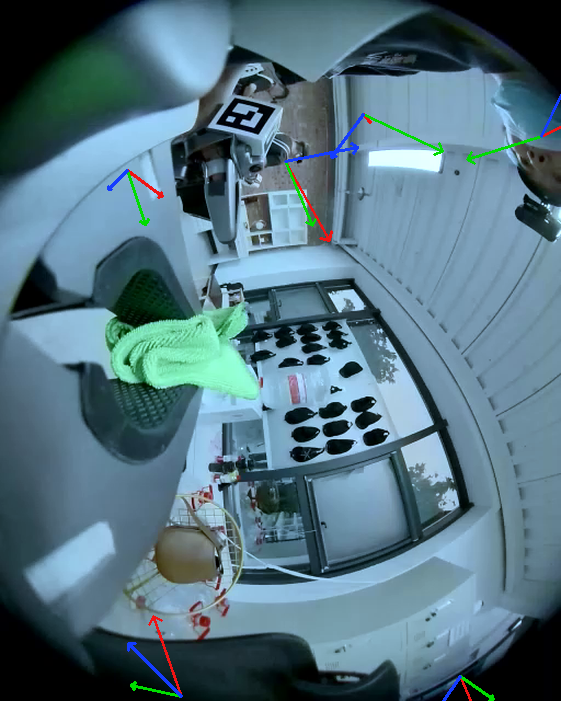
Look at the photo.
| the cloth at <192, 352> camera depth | 0.08 m |
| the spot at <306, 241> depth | 2.92 m |
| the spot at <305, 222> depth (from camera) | 2.64 m |
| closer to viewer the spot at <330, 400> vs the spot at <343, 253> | the spot at <330, 400> |
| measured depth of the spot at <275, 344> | 2.05 m |
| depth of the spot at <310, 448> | 1.30 m |
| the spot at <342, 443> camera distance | 1.29 m |
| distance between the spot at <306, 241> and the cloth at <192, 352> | 3.64 m |
